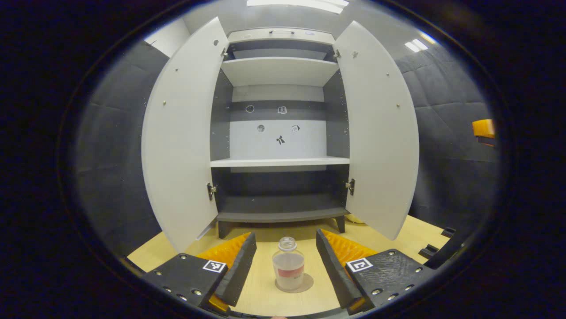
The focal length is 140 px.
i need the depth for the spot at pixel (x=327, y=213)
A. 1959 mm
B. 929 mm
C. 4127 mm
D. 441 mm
D.

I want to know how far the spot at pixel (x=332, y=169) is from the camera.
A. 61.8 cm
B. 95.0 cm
A.

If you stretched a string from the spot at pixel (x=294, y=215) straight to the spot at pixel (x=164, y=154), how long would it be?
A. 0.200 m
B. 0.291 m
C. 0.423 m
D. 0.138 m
C.

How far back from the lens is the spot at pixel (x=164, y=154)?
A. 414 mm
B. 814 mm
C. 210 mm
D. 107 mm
C.

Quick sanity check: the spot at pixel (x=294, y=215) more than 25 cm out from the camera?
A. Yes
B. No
A.

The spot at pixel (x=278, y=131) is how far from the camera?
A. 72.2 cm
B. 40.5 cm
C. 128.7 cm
A.

